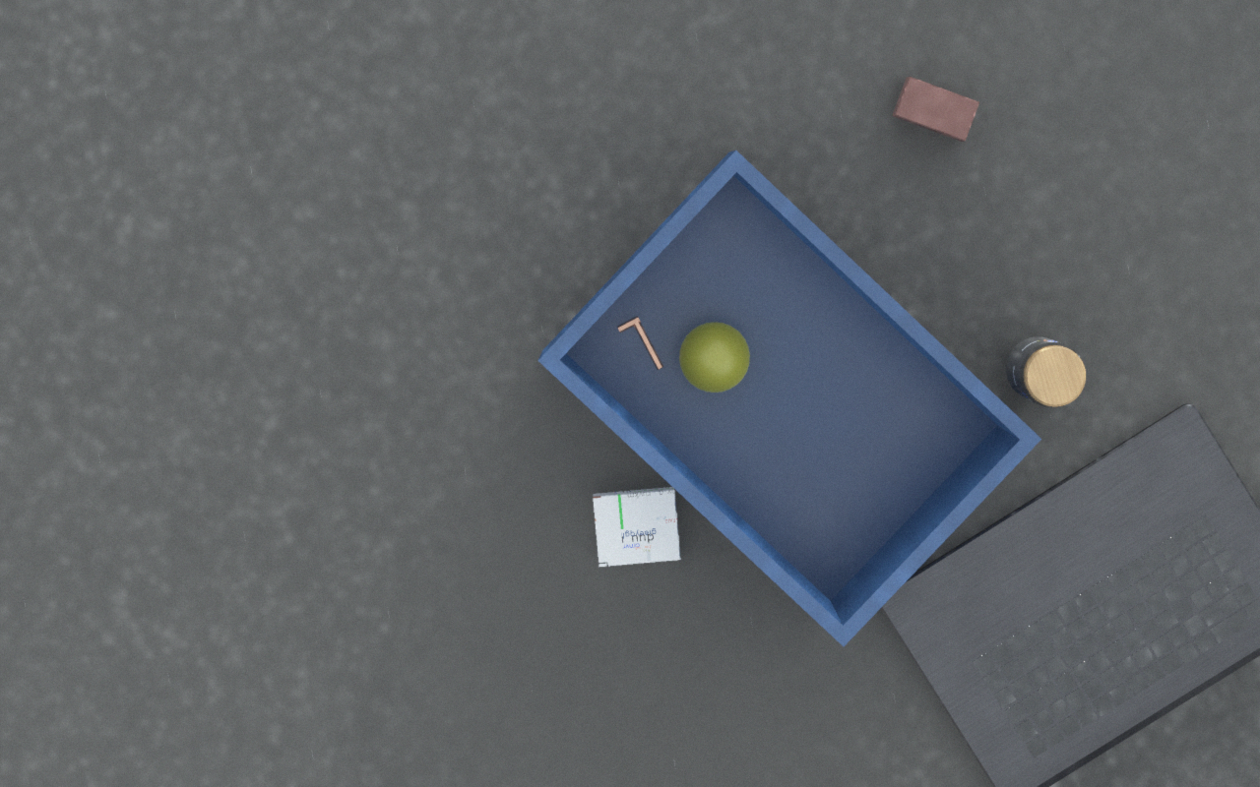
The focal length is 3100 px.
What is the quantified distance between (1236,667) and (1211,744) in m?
0.09

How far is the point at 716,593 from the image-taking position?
297.8cm

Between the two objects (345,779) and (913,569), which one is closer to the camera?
(913,569)

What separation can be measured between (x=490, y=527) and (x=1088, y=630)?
0.58m

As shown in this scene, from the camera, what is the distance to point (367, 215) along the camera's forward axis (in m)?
2.95

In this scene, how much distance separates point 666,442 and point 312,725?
1.436 ft

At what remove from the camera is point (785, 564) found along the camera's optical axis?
2.90m

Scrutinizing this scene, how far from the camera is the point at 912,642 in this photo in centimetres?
297.0

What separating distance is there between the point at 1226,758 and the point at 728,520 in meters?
0.53

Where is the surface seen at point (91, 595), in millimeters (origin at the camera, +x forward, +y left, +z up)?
(2975, 518, -194)

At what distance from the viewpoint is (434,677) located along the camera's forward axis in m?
2.98

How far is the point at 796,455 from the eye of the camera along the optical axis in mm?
2966

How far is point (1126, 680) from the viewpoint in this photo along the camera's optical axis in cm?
297.3

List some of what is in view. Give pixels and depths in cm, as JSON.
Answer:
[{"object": "box", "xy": [636, 526], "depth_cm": 294.5}, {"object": "block", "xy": [935, 108], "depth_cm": 291.3}]

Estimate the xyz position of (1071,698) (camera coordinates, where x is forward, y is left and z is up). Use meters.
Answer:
(2.973, -0.424, -0.293)

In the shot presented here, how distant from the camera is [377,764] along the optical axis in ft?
9.80
